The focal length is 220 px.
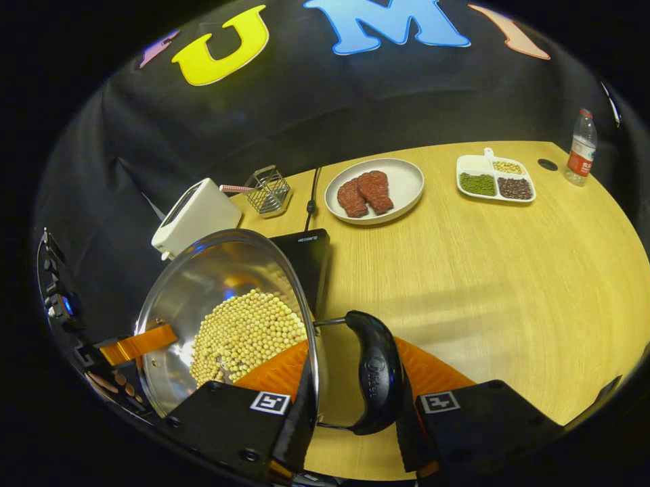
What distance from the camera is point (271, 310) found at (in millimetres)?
201

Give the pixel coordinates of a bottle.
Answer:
(581,149)

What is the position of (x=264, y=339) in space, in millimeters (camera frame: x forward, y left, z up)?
(183, 61, -102)

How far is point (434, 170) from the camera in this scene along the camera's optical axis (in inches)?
16.27

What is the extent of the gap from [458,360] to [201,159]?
826mm

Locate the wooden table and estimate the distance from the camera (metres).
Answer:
[494,271], 0.230 metres

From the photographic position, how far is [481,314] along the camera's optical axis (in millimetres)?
206

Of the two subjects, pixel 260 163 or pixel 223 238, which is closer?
pixel 223 238

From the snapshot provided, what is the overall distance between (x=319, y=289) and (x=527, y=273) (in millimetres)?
294

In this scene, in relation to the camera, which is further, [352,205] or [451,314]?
[352,205]

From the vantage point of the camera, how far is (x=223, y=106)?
444 millimetres

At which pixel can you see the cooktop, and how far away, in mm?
(309, 260), 321 mm

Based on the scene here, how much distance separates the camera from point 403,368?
8.4cm

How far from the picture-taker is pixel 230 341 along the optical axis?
0.639ft

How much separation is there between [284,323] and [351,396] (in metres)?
0.14

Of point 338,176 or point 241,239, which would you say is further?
point 338,176

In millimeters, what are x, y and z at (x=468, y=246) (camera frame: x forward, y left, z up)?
(273, -214, -4)

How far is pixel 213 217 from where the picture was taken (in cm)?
48.9

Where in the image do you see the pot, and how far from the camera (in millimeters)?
[210, 277], 231 millimeters

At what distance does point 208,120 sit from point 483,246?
2.465 ft

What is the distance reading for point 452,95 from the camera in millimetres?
348
